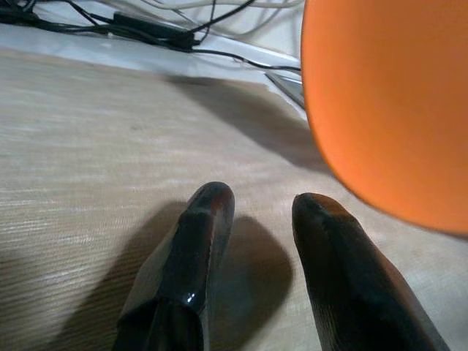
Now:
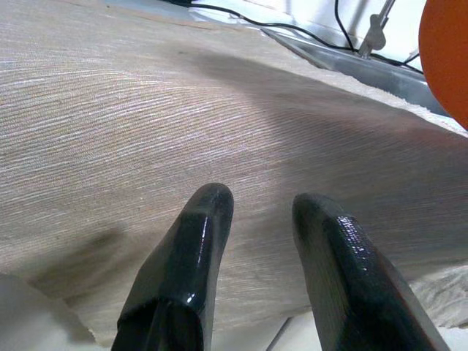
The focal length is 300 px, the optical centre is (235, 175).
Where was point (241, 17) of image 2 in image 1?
[245, 60]
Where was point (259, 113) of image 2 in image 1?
moved
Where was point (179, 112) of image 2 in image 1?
moved
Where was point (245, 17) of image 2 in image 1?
[249, 61]
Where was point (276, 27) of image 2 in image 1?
[282, 70]
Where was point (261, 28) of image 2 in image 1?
[266, 73]
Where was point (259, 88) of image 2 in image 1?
hidden
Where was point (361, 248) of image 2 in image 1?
on the gripper
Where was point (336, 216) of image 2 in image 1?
on the gripper
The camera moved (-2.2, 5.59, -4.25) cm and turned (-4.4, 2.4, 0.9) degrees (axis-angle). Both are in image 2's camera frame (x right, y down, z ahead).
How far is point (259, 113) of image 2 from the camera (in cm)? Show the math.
Same point in image 1: it moved, so can't triangulate
Depth ~ 14.0 cm
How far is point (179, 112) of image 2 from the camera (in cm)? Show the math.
Same point in image 1: it moved, so can't triangulate
Depth ~ 12.6 cm
